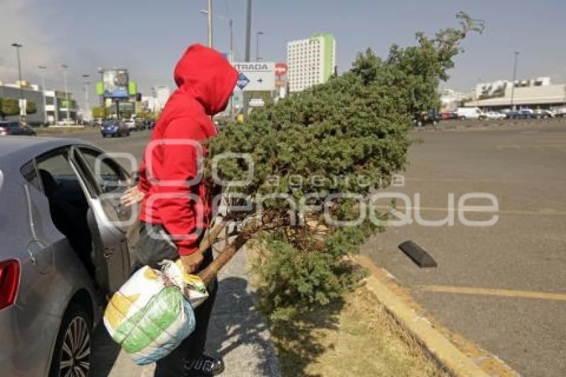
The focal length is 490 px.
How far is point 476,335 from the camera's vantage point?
366 centimetres

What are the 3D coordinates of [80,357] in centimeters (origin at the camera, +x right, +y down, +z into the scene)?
(-118, 98, 286)

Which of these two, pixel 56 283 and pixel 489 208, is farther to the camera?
pixel 489 208

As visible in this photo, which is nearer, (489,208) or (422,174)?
(489,208)

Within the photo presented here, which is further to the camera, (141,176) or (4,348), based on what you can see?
(141,176)

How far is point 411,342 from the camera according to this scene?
3.45 m

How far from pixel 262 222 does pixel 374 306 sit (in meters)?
2.08

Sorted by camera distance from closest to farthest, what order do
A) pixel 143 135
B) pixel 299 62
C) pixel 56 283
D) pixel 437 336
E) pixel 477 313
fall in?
pixel 56 283 → pixel 437 336 → pixel 477 313 → pixel 299 62 → pixel 143 135

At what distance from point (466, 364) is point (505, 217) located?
5.30 m

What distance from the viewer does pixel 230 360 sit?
3350mm

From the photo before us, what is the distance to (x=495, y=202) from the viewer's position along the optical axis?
9.03m

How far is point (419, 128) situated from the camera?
2828 millimetres

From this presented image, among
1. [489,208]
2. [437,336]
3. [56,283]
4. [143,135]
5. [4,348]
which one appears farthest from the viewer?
[143,135]

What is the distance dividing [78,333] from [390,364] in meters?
1.96

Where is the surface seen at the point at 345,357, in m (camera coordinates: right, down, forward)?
(0.42, 1.15, 3.35)

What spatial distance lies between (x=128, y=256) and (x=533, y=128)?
43.6 meters

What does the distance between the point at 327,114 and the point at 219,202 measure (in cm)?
78

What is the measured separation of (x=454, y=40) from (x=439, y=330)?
6.94 feet

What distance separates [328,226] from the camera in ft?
7.70

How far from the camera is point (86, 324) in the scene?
2.97 metres

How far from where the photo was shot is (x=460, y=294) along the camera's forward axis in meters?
4.49

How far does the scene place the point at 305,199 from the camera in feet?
7.18

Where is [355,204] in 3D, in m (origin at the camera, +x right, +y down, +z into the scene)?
(0.34, 0.08, 2.31)
